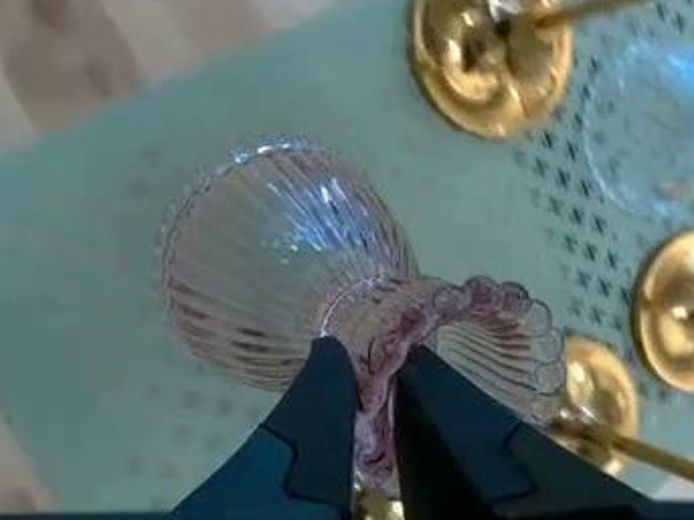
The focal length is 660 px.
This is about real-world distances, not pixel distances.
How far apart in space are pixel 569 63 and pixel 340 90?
0.089 metres

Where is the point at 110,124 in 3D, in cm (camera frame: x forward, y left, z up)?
(19.0, 6.9, 4.0)

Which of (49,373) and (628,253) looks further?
(628,253)

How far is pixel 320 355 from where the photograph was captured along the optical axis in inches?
3.90

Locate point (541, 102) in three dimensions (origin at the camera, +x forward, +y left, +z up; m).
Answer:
(0.241, -0.070, 0.057)

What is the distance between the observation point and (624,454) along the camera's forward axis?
0.825ft

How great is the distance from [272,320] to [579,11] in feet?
0.450

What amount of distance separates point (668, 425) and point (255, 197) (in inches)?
8.70

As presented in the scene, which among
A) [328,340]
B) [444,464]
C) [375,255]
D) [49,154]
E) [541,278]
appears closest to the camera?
[444,464]

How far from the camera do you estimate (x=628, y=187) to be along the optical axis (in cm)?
27.0

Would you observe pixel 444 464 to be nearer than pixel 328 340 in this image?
Yes

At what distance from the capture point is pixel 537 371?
0.133 meters

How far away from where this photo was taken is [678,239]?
27.9 cm

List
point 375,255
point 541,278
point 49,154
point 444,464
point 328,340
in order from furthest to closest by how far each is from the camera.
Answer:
1. point 541,278
2. point 49,154
3. point 375,255
4. point 328,340
5. point 444,464

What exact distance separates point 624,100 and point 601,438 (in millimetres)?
132

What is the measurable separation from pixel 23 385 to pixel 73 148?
70mm

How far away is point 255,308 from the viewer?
15.2 centimetres

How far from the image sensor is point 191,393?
205mm

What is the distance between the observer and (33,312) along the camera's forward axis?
185mm

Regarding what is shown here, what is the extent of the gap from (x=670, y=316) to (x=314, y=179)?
0.609ft

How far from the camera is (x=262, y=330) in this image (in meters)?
0.151

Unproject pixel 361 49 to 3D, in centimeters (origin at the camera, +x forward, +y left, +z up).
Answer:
(22.0, -0.4, 7.0)
